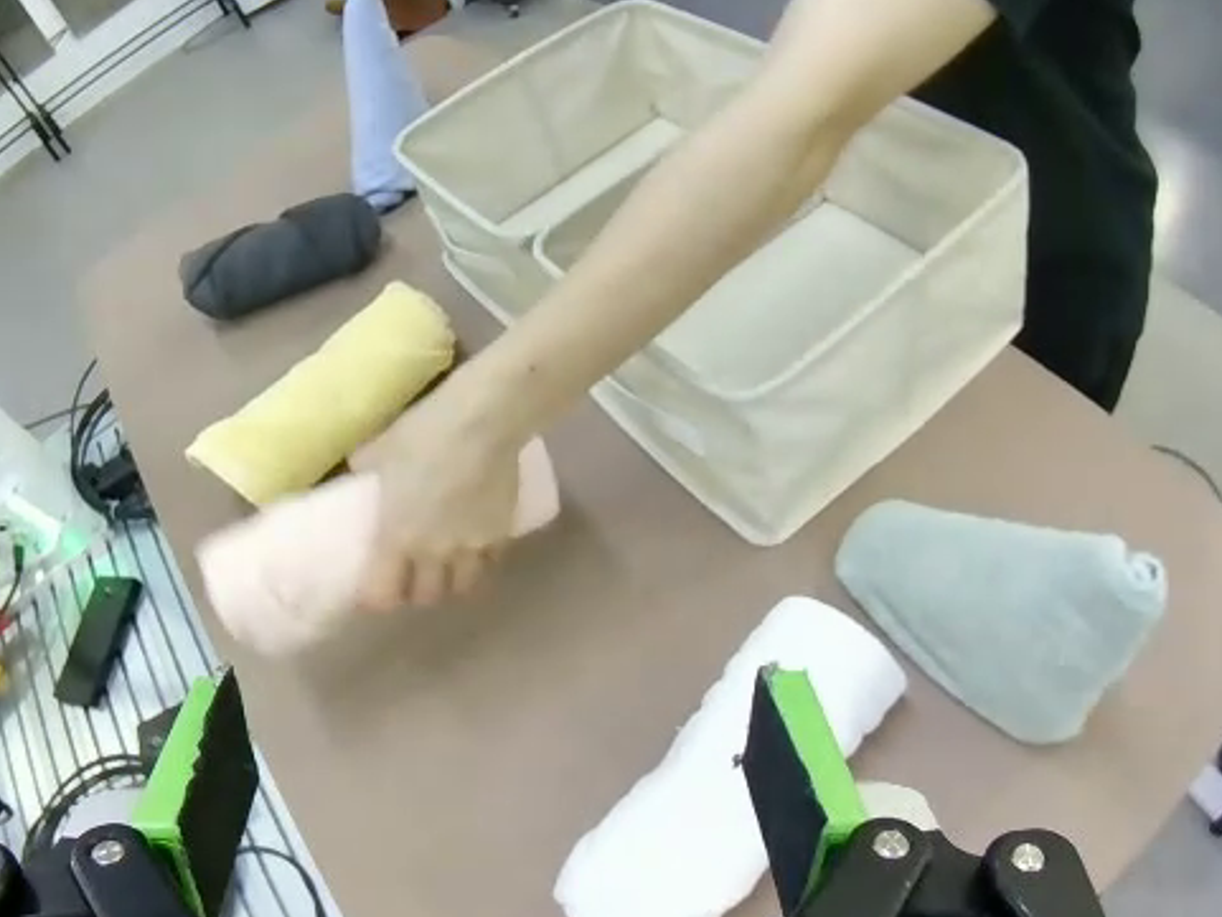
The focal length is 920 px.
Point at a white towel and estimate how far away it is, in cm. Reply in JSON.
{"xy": [649, 880], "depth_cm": 41.1}
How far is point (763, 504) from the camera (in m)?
0.541
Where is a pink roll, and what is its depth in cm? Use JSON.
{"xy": [283, 572], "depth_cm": 52.5}
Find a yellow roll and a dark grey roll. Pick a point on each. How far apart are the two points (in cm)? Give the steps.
Yellow roll: pixel (344, 394), depth ≈ 71.2 cm
Dark grey roll: pixel (321, 242), depth ≈ 86.0 cm
Gap in the image plane ≈ 16.1 cm
Depth gap = 86.0 - 71.2 = 14.8 cm
Distance = √(gap in the image plane² + depth gap²) = √(16.1² + 14.8²) = 21.9 cm
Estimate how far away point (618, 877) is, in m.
0.419
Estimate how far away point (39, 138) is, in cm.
392.9
